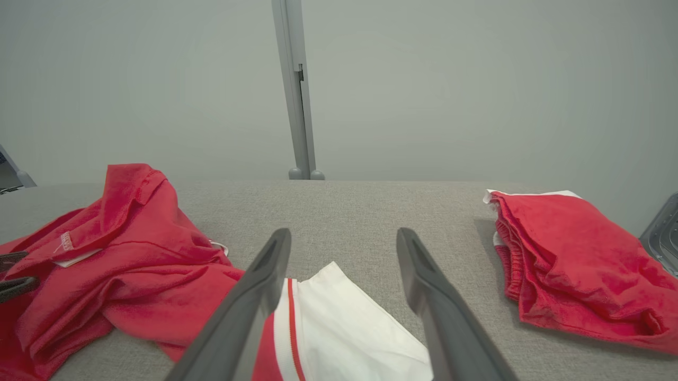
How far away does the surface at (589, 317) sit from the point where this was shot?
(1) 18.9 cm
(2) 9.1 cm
1

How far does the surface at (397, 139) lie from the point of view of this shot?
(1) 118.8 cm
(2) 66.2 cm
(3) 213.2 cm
2

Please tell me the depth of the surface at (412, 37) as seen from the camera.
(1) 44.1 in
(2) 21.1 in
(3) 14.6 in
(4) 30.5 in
2

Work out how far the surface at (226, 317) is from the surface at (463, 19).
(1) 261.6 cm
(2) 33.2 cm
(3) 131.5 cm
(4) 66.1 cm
4

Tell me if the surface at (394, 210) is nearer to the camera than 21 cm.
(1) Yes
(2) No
2

